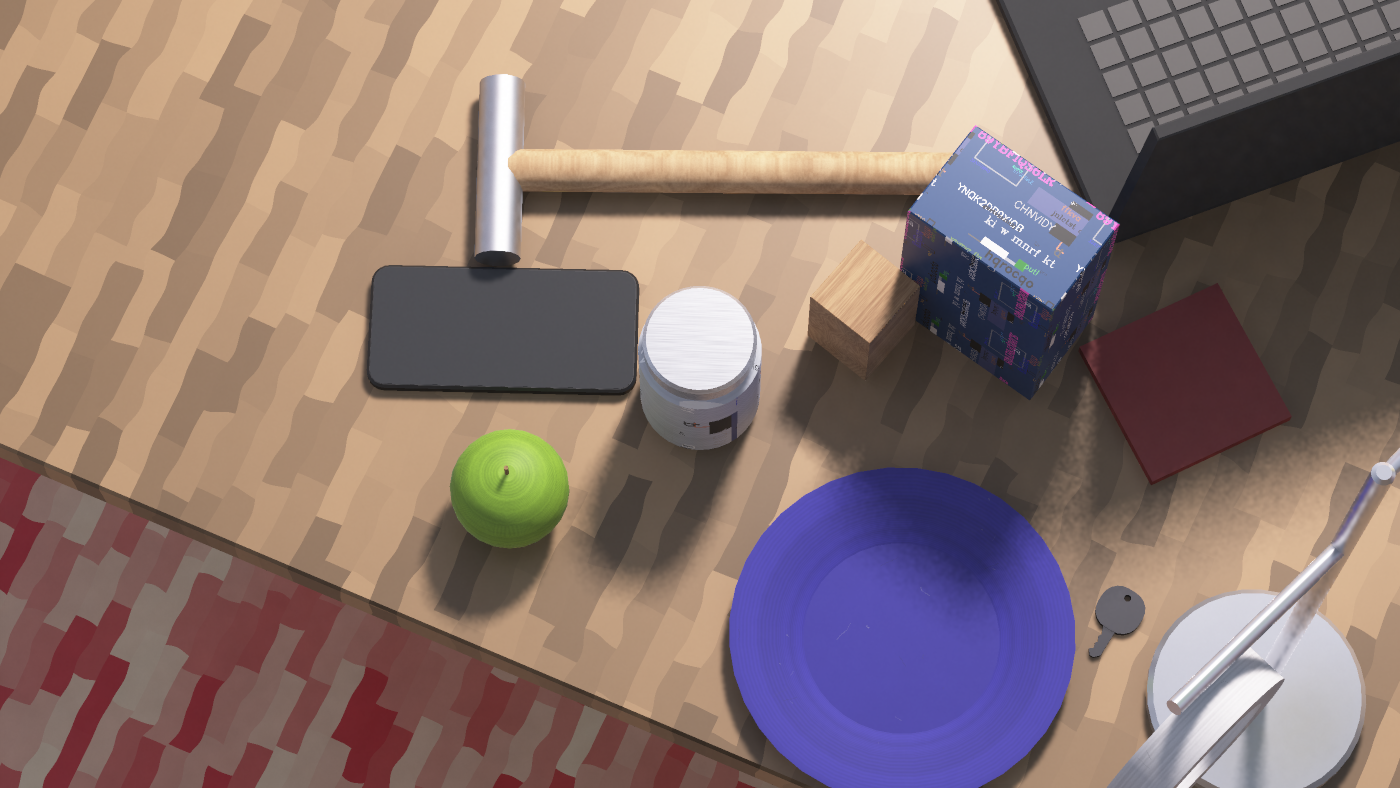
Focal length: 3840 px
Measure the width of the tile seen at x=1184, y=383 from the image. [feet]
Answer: 0.3 feet.
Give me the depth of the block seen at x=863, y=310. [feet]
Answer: 7.1 feet.
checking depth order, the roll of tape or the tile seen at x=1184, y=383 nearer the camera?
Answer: The roll of tape.
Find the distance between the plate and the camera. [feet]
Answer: 7.1 feet.
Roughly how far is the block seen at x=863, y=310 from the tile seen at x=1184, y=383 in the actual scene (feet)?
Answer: 0.6 feet.
